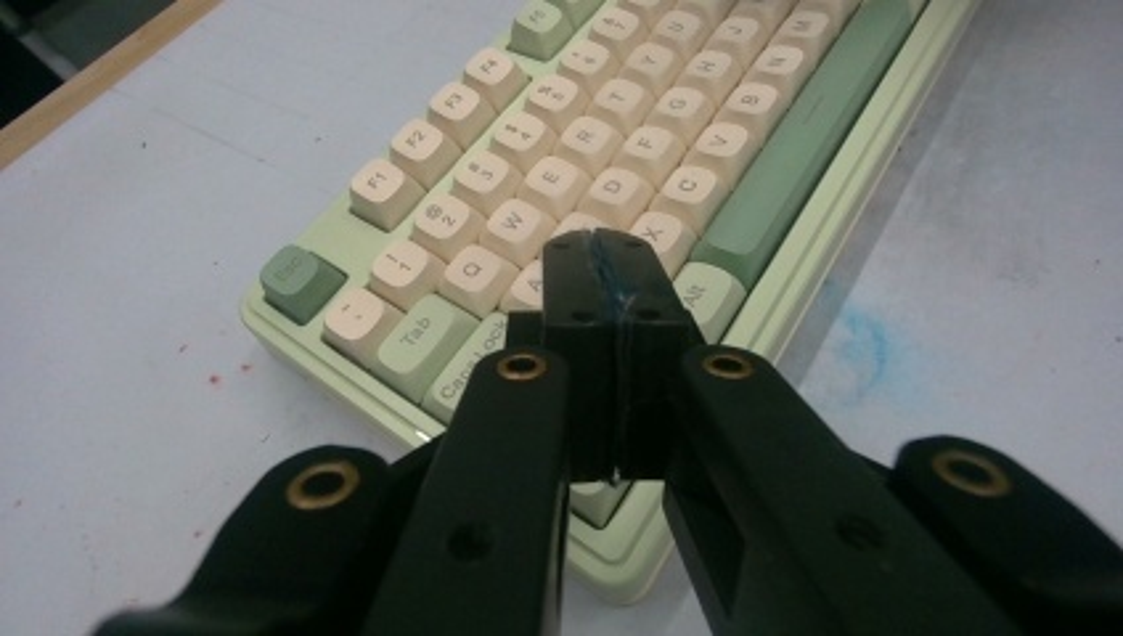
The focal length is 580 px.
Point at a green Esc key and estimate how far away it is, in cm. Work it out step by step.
Pixel: (303, 282)
Edge pixels: (268, 260), (324, 302)
Apparent size = √((324 - 268)² + (302 - 260)²) = 70 px
Physical size ≈ 2.0 cm
Distance = focal length · physical size / apparent size = 580 · 2.0 / 70 = 16.6 cm
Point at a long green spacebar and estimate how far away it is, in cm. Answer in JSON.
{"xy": [742, 237], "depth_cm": 15.0}
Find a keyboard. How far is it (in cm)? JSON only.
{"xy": [687, 123], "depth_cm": 17.3}
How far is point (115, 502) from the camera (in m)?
0.182
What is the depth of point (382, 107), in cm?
26.2
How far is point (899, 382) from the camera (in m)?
0.150
